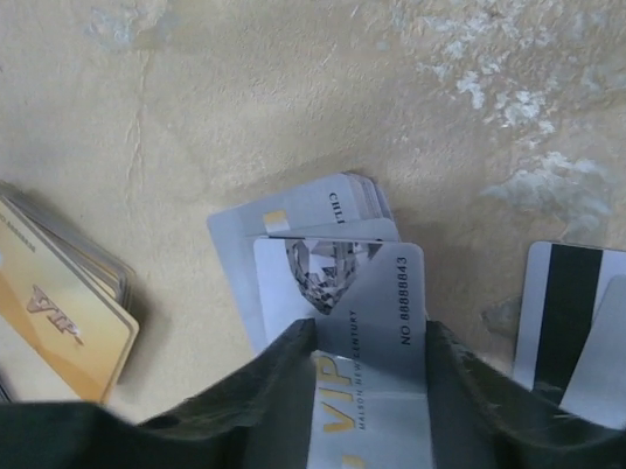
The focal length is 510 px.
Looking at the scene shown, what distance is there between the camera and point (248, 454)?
65 mm

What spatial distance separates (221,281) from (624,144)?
13.8cm

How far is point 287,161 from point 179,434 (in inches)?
4.31

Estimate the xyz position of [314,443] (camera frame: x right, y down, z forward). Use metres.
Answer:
(0.001, 0.065, 0.157)

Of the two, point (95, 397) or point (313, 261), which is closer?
point (313, 261)

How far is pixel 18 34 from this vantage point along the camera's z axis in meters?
0.214

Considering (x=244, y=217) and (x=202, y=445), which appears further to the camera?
(x=244, y=217)

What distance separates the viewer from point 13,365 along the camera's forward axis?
27.8 centimetres

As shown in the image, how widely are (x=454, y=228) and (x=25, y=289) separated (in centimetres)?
18.8

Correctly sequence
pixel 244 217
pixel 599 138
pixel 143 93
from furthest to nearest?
1. pixel 143 93
2. pixel 244 217
3. pixel 599 138

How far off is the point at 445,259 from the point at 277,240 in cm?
4.9

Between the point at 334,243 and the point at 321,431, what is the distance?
0.061 meters

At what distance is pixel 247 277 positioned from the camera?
0.165 meters

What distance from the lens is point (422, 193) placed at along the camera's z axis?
143 mm

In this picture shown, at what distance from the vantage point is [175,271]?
0.201 metres

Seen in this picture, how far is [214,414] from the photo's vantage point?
7.7 cm

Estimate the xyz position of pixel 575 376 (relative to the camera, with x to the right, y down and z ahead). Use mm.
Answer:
(72, 39, 131)

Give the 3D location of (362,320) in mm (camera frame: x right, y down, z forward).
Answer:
(14, 23, 136)

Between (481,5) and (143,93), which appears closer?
(481,5)

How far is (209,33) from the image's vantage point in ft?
0.550

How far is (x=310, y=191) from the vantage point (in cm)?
14.5

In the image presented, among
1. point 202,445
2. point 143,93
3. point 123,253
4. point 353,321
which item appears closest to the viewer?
point 202,445

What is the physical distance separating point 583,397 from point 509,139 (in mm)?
74
